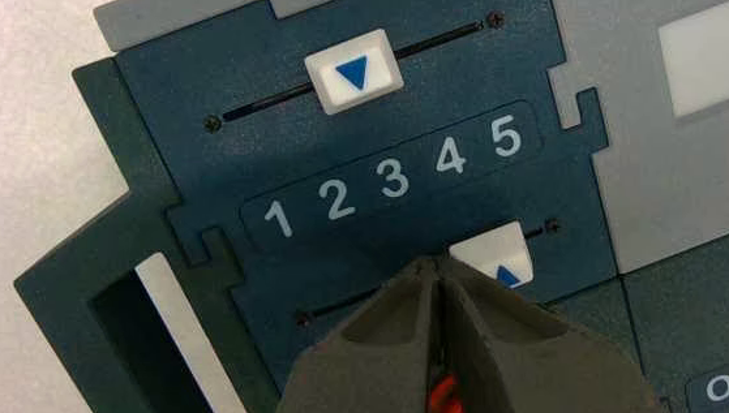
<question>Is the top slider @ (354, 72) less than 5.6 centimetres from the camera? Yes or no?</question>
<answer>no</answer>
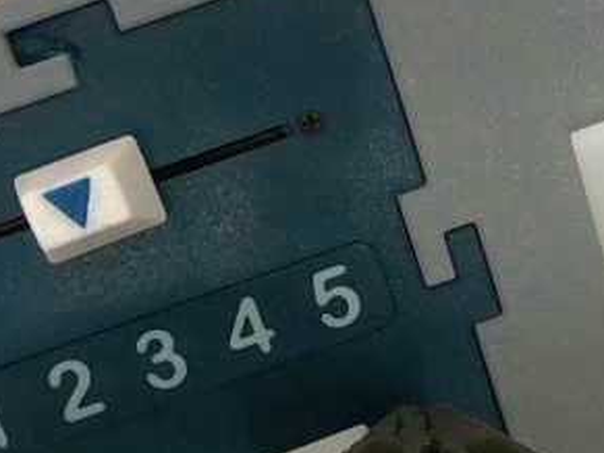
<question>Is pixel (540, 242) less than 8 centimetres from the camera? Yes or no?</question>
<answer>no</answer>
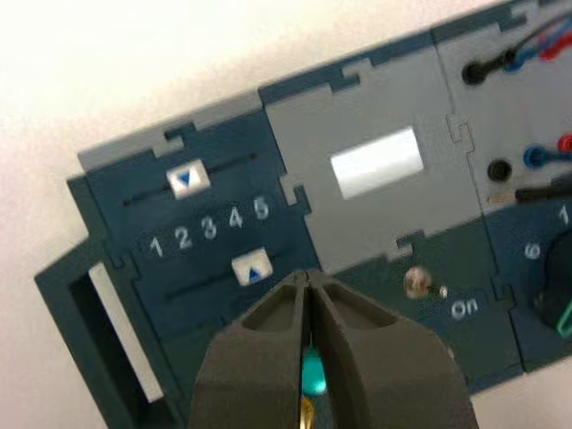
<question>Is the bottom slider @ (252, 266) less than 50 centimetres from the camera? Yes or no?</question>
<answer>yes</answer>
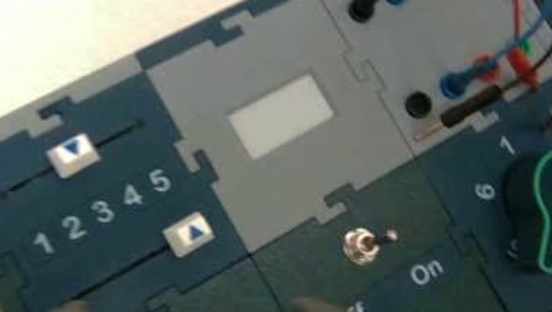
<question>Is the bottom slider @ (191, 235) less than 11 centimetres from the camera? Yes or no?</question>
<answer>no</answer>
